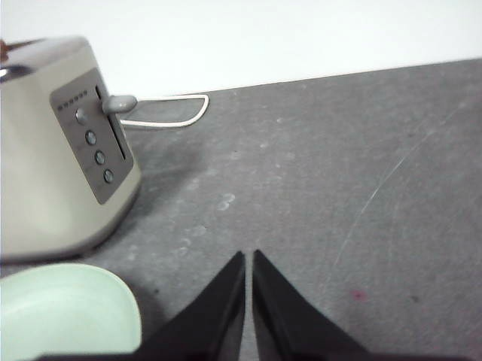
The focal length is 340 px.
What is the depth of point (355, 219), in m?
0.320
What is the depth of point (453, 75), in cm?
58.9
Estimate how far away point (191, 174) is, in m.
0.444
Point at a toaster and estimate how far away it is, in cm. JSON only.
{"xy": [71, 173], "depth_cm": 29.5}
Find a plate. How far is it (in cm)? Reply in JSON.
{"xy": [64, 307], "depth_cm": 28.1}
